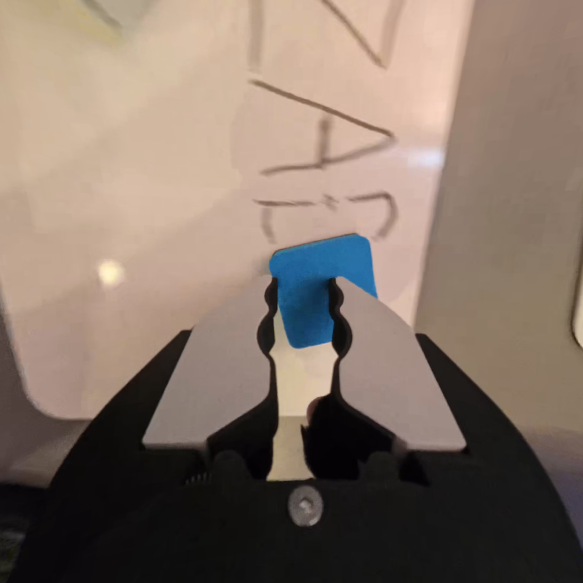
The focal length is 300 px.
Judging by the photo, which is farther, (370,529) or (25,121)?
(25,121)

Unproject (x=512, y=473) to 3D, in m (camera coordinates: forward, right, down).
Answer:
(0.055, 0.044, 0.036)

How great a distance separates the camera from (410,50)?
0.136 m

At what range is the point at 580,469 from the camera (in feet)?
0.675

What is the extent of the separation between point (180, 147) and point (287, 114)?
0.177ft

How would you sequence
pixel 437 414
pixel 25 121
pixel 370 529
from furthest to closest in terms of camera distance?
pixel 25 121
pixel 437 414
pixel 370 529

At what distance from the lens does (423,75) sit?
5.48 inches

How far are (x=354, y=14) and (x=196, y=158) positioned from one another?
95 millimetres

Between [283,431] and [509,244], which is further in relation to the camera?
[283,431]

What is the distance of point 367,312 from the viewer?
0.103 m

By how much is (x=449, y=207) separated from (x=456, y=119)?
0.136ft

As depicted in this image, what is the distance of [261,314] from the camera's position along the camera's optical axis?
0.336ft

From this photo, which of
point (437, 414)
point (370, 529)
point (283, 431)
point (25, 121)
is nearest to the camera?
point (370, 529)

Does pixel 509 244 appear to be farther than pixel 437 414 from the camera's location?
Yes

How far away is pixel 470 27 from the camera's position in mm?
134

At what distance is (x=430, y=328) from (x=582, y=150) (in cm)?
12.0

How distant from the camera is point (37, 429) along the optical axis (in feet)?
0.627

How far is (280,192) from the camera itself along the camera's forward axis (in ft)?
0.503

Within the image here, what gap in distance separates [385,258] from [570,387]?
16.1 centimetres

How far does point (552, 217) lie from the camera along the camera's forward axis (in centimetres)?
15.6

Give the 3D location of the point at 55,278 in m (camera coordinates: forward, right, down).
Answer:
(0.165, -0.124, -0.006)

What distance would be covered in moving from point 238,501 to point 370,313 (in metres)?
0.070

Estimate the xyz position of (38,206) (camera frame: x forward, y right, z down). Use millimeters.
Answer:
(155, -124, -42)
